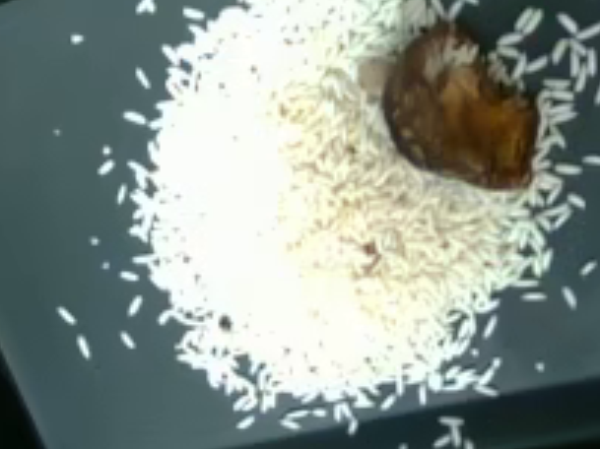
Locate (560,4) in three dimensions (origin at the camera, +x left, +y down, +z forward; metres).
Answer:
(-0.061, -0.053, 0.237)

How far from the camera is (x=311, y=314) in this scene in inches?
10.76

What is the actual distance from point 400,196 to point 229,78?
54 millimetres

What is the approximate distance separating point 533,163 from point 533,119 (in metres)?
0.013

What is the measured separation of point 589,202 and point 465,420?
0.073 metres

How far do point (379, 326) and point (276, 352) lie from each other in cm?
3.1

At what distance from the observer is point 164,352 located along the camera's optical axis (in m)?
0.285

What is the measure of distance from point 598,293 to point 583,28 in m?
0.071

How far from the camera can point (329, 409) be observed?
0.286 metres

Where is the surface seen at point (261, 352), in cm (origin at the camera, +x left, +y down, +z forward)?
(1.2, 3.8, 28.0)

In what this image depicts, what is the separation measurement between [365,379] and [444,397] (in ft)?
0.076

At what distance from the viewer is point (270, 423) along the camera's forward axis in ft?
0.954

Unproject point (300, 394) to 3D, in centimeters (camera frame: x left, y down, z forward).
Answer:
(0.1, 5.0, 28.5)

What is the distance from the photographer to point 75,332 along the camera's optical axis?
28.6cm

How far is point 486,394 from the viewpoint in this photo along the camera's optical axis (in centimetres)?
27.9

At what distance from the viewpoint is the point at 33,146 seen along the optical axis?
0.265 meters

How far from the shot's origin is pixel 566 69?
24.3cm

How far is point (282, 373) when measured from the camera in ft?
0.927
